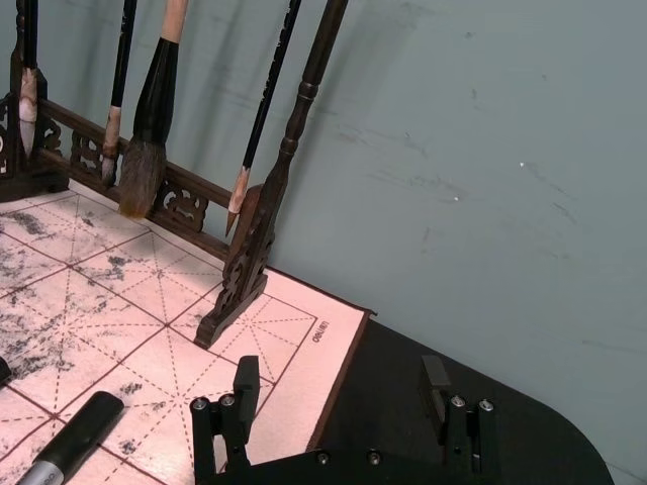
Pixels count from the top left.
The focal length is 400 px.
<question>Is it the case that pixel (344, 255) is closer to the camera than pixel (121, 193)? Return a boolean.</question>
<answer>False</answer>
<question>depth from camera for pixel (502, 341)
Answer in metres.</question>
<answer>0.416</answer>
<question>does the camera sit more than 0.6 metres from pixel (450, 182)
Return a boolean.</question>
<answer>False</answer>
